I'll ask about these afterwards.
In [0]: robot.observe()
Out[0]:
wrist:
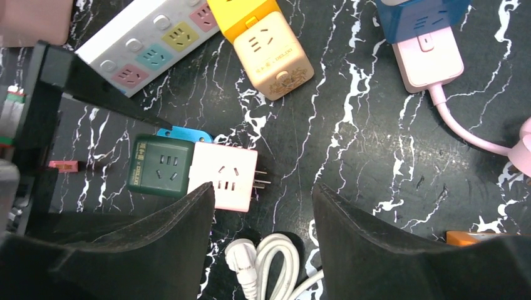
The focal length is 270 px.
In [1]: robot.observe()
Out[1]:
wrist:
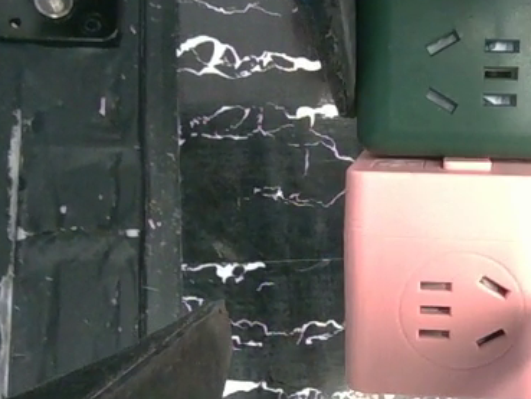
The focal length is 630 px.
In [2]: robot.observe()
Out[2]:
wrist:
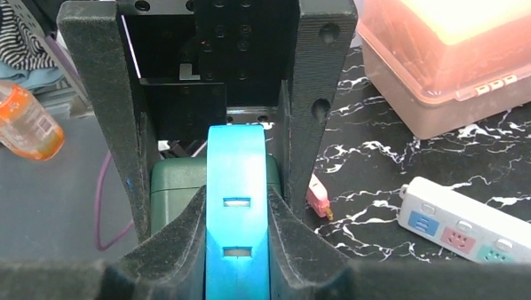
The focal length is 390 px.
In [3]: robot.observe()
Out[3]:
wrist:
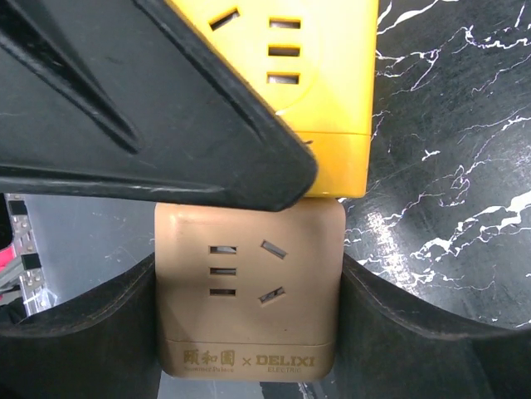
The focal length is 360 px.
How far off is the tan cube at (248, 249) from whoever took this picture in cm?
The tan cube at (248, 249) is at a depth of 10.1cm.
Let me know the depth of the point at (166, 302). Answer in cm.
The point at (166, 302) appears at a camera distance of 10.3cm.
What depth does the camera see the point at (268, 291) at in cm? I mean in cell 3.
The range from the camera to the point at (268, 291) is 10.3cm.
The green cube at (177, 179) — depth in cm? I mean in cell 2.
The distance from the camera to the green cube at (177, 179) is 16.5cm.
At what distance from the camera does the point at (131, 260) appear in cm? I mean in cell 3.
The point at (131, 260) has a depth from the camera of 52.7cm.
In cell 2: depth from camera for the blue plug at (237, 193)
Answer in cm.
Seen from the camera, the blue plug at (237, 193) lies at a depth of 10.5cm.
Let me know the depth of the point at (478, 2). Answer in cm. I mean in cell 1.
The distance from the camera to the point at (478, 2) comes out to 14.2cm.
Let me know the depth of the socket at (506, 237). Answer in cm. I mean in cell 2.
The distance from the camera to the socket at (506, 237) is 43.2cm.
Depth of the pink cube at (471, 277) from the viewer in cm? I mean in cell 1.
The camera sees the pink cube at (471, 277) at a depth of 14.4cm.
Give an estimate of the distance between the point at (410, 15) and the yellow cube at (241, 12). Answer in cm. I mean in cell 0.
From the point at (410, 15) to the yellow cube at (241, 12) it is 14.5cm.
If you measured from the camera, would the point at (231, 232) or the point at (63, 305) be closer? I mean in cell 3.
Out of the point at (231, 232) and the point at (63, 305), closest to the camera is the point at (63, 305).
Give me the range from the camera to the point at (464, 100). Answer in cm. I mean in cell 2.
From where the picture was taken, the point at (464, 100) is about 51.5cm away.
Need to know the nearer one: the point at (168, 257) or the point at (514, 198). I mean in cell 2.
Measured from the camera, the closer of the point at (168, 257) and the point at (514, 198) is the point at (168, 257).
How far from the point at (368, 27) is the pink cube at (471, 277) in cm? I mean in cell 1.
Measured point to point, the pink cube at (471, 277) and the point at (368, 27) are 6.5cm apart.
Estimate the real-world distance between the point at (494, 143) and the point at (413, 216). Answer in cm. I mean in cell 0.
The point at (494, 143) and the point at (413, 216) are 9.5cm apart.
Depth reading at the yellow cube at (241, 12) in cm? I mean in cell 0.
The distance from the camera to the yellow cube at (241, 12) is 25.6cm.
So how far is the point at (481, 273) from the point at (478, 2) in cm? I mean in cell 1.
A string stretched from the point at (481, 273) to the point at (478, 2) would measure 6.4cm.
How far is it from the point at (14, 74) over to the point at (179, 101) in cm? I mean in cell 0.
The estimated distance from the point at (179, 101) to the point at (14, 74) is 35.0cm.
